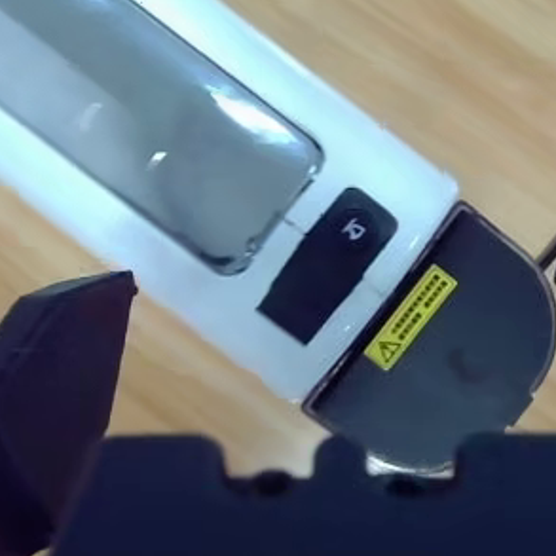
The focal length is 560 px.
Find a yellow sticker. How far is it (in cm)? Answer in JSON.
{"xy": [433, 287], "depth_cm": 22.3}
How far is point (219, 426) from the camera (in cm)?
39.3
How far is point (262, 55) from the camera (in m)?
0.186
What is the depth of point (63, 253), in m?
0.391
